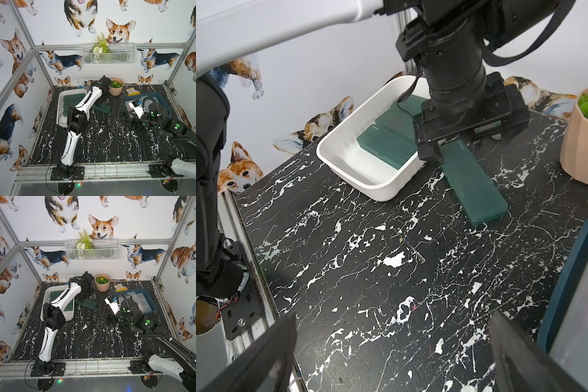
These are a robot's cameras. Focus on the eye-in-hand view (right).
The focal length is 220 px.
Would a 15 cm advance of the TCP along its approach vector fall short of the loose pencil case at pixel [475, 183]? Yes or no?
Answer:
Yes
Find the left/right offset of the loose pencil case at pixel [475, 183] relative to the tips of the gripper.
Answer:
Right 6.3 in
